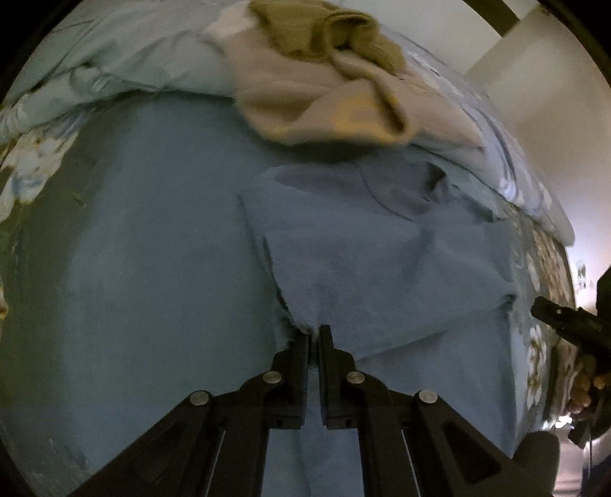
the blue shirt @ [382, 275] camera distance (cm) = 17
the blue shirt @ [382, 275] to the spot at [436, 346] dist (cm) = 9
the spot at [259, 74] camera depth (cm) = 15
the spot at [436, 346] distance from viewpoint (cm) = 18
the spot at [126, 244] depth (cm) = 12
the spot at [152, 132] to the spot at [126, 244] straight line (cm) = 11
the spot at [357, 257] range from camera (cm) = 17
